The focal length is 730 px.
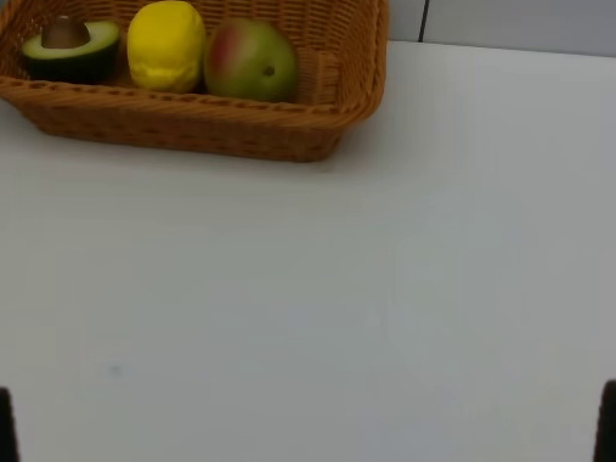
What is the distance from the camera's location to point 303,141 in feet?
1.655

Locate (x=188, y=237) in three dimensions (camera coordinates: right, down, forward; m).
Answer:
(-0.078, 0.004, 0.478)

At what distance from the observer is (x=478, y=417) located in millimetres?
392

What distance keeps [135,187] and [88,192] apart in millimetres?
32

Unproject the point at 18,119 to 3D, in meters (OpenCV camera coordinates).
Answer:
(-0.221, -0.085, 0.558)

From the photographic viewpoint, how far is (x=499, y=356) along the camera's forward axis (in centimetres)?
42.0

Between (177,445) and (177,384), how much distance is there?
0.119ft

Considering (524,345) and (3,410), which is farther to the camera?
(524,345)

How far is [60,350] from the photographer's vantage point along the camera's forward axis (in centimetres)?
41.1

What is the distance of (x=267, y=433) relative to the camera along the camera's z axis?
380 mm

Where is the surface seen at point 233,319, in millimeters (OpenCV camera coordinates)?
(-44, 52, 432)

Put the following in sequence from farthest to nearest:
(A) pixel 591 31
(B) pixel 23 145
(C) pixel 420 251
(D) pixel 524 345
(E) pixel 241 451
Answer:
(A) pixel 591 31 → (B) pixel 23 145 → (C) pixel 420 251 → (D) pixel 524 345 → (E) pixel 241 451

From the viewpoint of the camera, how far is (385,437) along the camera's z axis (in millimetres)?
381

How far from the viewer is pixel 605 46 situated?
642 mm

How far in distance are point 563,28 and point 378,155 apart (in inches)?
8.61

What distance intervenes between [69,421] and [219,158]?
0.226m

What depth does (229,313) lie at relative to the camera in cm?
43.5

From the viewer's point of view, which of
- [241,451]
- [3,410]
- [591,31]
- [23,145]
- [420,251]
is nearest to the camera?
[3,410]

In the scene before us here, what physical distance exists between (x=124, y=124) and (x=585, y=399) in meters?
0.339

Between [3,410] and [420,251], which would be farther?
[420,251]

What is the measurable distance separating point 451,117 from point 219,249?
0.225 m

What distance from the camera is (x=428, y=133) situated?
0.565 m

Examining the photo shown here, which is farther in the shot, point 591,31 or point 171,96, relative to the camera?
point 591,31
